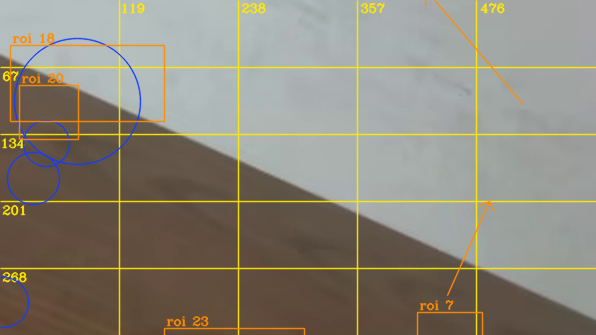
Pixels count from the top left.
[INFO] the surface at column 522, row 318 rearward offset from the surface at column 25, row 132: 182 mm
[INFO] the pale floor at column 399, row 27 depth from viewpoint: 601 mm
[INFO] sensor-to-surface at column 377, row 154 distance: 649 mm
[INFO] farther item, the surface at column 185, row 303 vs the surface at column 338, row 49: the surface at column 338, row 49
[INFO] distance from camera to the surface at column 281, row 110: 618 mm
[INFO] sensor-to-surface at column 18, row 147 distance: 466 mm
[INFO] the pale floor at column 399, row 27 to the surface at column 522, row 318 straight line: 281 mm
